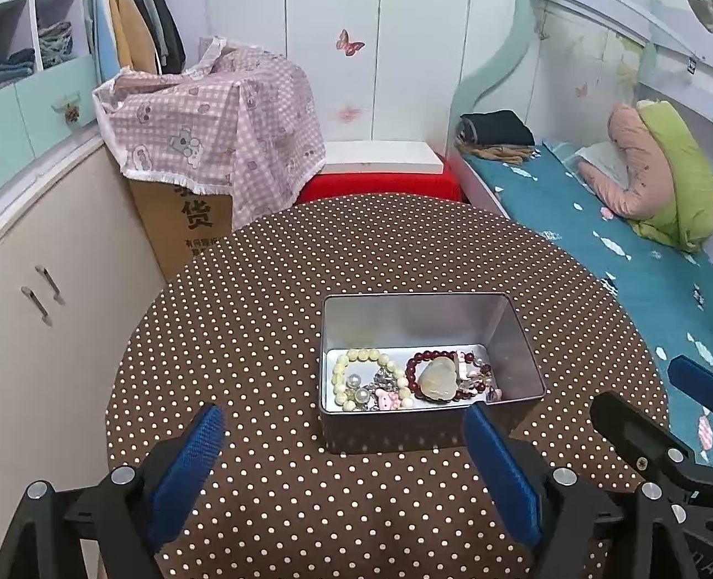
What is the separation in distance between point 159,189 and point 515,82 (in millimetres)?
1635

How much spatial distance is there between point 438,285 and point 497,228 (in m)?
0.164

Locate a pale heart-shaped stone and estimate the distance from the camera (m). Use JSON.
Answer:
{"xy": [437, 382], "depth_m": 0.259}

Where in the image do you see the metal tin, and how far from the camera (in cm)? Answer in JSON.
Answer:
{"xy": [425, 434], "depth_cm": 20.8}

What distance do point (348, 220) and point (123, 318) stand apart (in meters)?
0.870

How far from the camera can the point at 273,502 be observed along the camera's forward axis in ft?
0.654

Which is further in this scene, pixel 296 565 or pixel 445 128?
pixel 445 128

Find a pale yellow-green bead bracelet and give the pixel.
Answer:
(340,375)

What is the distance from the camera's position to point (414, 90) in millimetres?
1426

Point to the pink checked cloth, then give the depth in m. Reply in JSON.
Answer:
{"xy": [221, 122], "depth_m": 0.769}

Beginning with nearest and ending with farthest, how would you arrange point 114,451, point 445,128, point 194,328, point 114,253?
point 114,451 < point 194,328 < point 114,253 < point 445,128

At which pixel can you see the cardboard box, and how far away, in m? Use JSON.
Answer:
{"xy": [182, 224], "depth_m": 1.026}

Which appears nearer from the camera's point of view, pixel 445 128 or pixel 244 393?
pixel 244 393

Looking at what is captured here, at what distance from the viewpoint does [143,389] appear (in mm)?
258

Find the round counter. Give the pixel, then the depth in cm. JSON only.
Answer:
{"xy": [290, 526], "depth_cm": 18.7}

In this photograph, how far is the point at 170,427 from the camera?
235 mm

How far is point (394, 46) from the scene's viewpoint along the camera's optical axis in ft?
4.172

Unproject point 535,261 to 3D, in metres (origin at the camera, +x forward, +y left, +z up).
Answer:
(0.399, -0.231, 0.039)

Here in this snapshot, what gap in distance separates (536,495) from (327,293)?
0.300 m

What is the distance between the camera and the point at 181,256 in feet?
3.646

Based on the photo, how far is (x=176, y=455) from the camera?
7.3 cm

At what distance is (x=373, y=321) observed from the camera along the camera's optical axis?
270mm

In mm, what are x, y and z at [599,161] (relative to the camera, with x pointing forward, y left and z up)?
(1197, -1110, 609)
